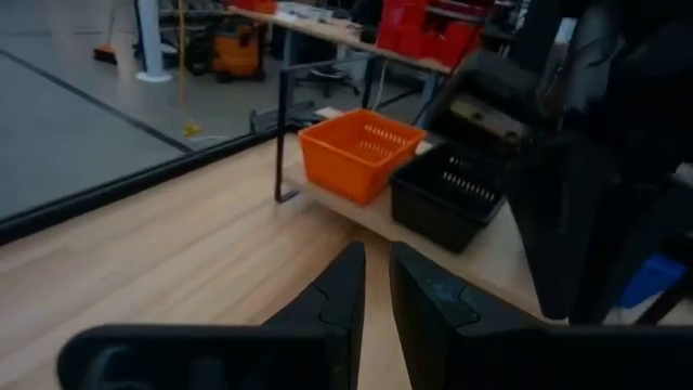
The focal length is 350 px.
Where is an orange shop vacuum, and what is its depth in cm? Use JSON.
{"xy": [224, 52], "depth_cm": 337.8}
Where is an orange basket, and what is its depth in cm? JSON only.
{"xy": [366, 139], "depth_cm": 53.5}
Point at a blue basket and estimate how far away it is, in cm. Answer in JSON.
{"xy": [655, 280], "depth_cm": 32.4}
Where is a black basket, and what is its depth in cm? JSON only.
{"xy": [434, 178], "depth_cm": 49.9}
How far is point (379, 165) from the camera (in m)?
0.393
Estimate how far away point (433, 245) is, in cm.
38.8
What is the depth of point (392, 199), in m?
0.393
